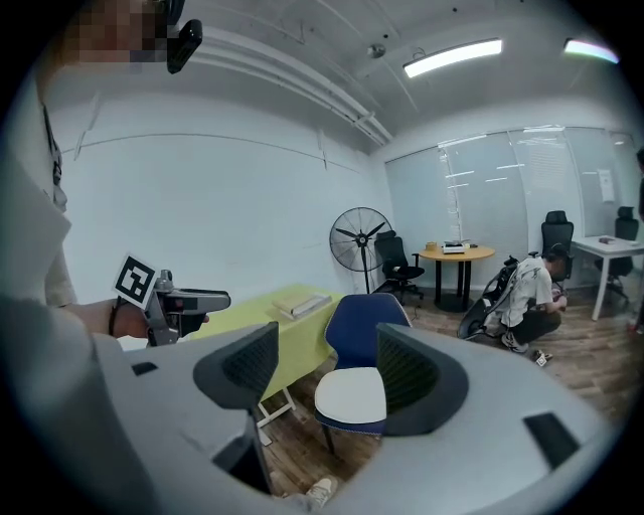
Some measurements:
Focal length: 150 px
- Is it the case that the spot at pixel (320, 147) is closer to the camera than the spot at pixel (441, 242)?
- Yes.
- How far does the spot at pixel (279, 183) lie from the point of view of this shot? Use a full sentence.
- The spot at pixel (279, 183) sits 1.45 m from the camera.
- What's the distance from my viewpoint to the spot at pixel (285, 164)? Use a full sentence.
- The spot at pixel (285, 164) has a depth from the camera of 1.50 m.
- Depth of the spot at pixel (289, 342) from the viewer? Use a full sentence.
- The depth of the spot at pixel (289, 342) is 0.68 m.
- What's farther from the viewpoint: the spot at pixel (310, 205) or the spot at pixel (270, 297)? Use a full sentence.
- Between the spot at pixel (310, 205) and the spot at pixel (270, 297), the greater distance from the camera belongs to the spot at pixel (310, 205).
